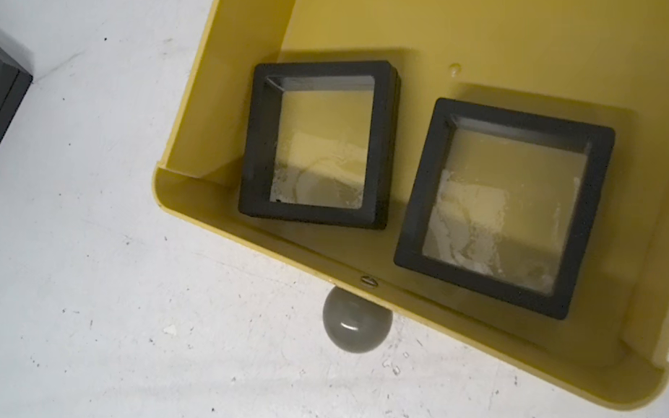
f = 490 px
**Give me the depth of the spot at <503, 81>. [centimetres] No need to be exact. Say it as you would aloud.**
Twenty-two centimetres.

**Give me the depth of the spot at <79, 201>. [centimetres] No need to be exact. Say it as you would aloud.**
Thirty-one centimetres.

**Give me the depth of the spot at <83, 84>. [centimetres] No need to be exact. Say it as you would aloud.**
Thirty-two centimetres.

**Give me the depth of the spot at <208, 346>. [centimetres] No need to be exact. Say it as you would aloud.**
Twenty-six centimetres.

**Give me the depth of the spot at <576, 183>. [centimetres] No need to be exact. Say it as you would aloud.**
Twenty centimetres.

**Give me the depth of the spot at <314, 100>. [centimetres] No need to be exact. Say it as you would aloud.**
Twenty-five centimetres.

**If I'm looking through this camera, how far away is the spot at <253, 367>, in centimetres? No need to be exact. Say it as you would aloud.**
Twenty-five centimetres.

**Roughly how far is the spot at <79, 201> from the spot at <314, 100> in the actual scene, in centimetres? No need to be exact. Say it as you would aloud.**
Seventeen centimetres.

